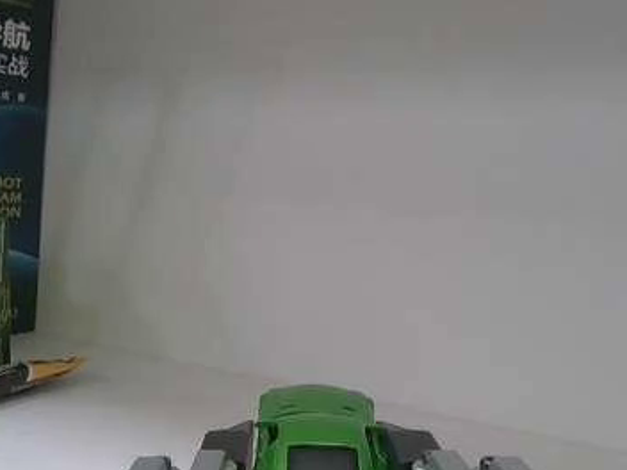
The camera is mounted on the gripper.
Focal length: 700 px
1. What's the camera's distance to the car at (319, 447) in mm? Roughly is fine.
184 millimetres.
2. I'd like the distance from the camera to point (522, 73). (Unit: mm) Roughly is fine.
313 millimetres.
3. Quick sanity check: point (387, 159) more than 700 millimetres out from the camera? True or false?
False.
